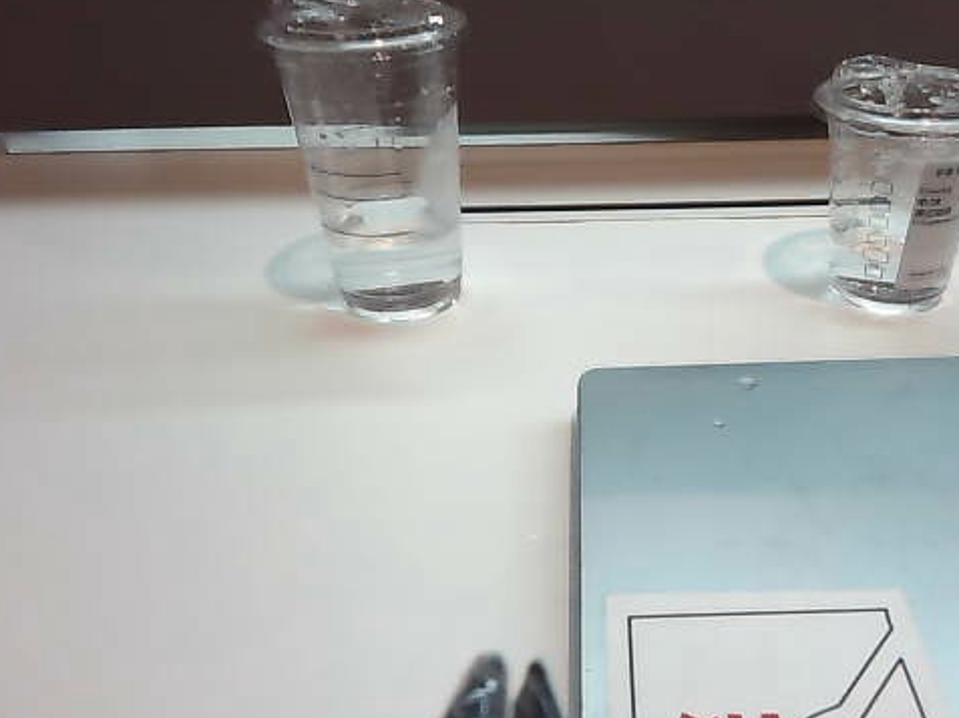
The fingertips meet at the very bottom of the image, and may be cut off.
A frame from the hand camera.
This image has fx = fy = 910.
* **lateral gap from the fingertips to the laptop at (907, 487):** 115 millimeters right.
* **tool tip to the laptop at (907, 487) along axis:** 192 millimeters.
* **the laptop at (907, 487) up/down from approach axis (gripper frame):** 127 millimeters down.
